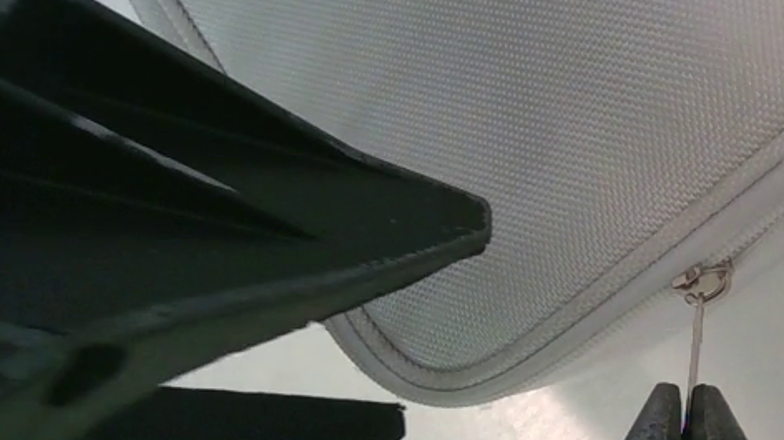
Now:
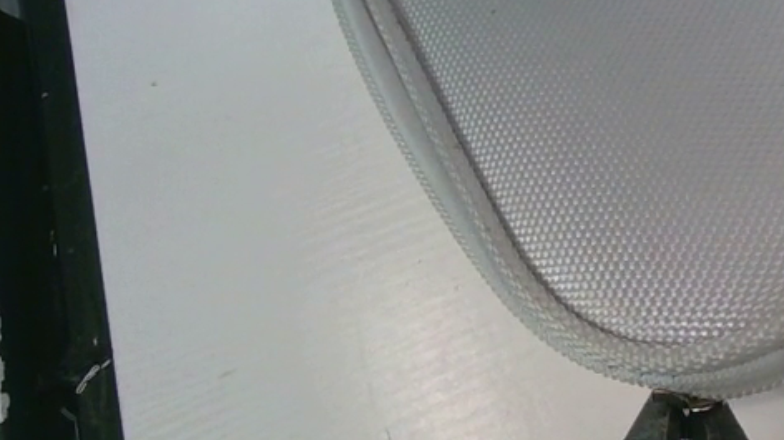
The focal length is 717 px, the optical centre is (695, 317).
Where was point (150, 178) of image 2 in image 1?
hidden
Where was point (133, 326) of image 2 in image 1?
hidden
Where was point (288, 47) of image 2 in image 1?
hidden
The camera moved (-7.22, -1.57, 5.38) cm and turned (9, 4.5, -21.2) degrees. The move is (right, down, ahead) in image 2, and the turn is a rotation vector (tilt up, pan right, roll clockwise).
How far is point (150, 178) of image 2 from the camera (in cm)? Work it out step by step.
In image 1: hidden, so can't triangulate
Estimated depth ≈ 25.4 cm
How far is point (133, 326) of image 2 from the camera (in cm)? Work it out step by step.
In image 1: hidden, so can't triangulate
Estimated depth ≈ 24.2 cm
